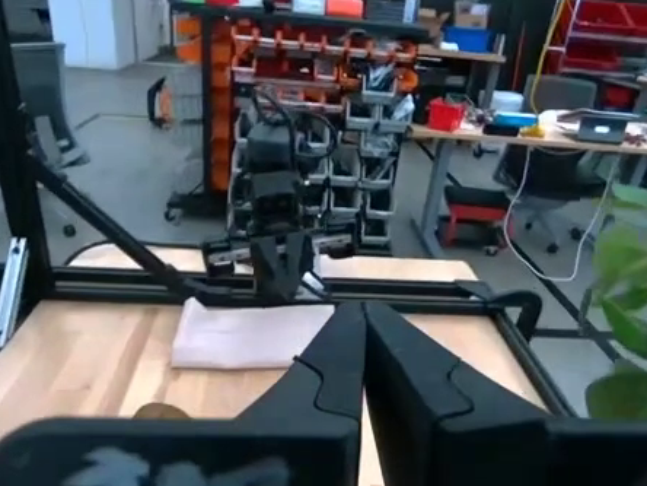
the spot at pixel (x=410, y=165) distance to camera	12.0 feet
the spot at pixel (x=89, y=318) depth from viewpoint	2.2 feet
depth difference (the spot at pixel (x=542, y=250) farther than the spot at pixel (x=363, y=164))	1.9 feet
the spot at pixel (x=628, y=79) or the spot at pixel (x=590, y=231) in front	the spot at pixel (x=590, y=231)
